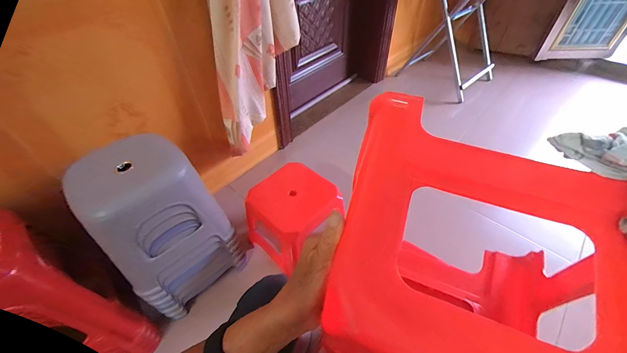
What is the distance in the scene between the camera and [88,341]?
623 mm

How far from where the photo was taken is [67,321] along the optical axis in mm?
590

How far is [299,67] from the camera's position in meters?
1.509

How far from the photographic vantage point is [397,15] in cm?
166.0

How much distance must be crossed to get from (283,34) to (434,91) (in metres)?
1.602

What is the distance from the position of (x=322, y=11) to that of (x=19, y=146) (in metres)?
1.335

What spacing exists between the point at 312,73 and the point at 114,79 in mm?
1184

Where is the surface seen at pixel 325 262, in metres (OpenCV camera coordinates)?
(0.012, 0.085, 0.272)

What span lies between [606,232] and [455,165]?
125mm

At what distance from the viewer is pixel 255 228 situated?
102.5 centimetres

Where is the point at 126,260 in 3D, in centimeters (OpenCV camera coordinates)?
(-44.3, 19.8, 64.6)

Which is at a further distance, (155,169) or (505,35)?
(505,35)

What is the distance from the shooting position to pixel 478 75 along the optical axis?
1699 mm

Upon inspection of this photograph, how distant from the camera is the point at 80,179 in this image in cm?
62.8

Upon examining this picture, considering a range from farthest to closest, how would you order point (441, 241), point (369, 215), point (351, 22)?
point (351, 22), point (441, 241), point (369, 215)

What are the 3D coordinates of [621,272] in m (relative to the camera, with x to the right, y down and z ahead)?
(0.241, 0.075, 0.214)

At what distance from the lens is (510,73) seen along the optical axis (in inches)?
78.06

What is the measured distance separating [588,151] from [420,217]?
314mm

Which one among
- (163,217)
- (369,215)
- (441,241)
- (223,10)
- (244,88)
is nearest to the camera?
(369,215)

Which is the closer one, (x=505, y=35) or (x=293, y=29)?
(x=293, y=29)

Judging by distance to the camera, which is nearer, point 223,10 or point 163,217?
point 163,217

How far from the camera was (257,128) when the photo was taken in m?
1.248

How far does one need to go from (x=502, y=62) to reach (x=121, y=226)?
246.3 centimetres
